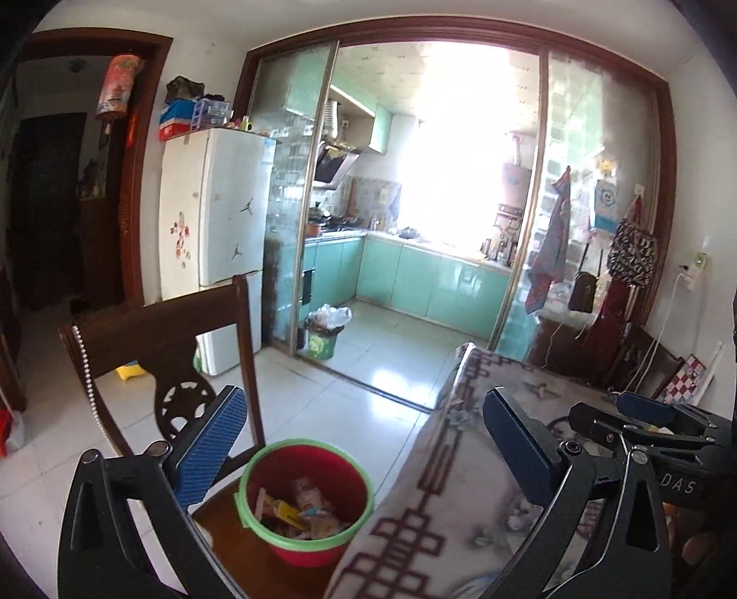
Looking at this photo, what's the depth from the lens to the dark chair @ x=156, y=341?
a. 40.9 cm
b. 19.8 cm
a
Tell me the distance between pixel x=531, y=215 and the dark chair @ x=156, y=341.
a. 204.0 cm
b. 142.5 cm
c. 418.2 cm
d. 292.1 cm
b
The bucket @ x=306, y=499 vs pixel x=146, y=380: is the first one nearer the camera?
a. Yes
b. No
a
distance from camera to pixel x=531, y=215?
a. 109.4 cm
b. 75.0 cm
a
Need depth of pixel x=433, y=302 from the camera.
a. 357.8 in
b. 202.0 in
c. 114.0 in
c
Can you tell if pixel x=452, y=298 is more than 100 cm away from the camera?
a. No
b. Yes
b
